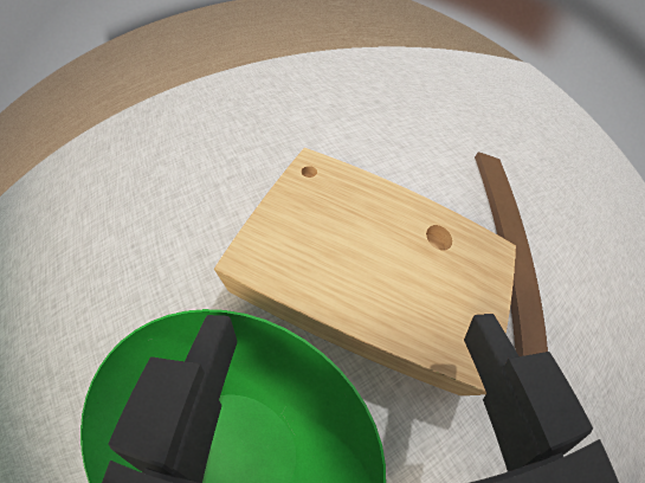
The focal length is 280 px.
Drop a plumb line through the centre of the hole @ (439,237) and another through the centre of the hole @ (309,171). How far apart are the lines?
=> 3.8 inches.
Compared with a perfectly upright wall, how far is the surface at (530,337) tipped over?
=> 90°.
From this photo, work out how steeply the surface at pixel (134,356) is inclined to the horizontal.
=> 62°.
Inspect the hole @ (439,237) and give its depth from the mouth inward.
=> 0.5 inches.
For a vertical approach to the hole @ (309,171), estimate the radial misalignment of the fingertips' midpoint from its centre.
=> 4.4 inches.
